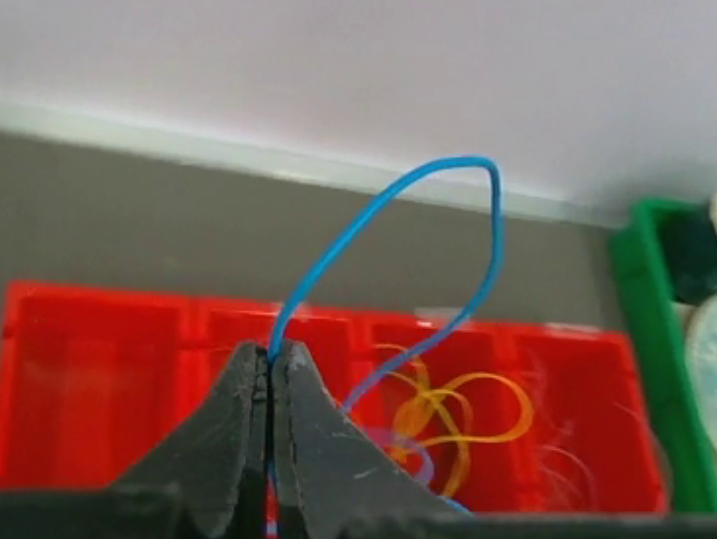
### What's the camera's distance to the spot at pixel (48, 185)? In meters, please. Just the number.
0.578

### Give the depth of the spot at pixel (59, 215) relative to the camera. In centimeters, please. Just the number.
57.3

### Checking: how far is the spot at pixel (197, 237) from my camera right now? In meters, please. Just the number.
0.616

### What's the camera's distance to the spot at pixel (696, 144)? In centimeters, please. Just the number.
74.0

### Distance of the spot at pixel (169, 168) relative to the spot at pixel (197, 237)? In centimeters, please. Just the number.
6.6

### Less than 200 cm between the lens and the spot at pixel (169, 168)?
Yes.

